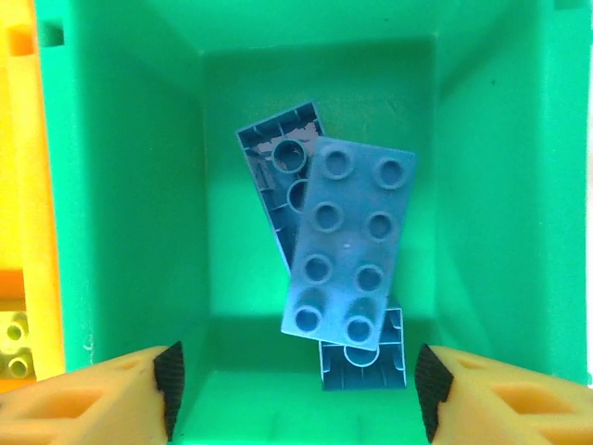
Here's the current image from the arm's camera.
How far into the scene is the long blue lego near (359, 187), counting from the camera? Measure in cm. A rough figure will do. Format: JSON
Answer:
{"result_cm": 12}
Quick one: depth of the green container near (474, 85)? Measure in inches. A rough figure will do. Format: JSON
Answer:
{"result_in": 4}
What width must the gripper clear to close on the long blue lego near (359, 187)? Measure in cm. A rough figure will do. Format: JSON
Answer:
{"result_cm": 3}
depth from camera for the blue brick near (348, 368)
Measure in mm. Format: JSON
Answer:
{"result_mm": 141}
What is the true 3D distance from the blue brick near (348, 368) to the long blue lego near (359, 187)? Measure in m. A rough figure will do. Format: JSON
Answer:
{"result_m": 0.07}
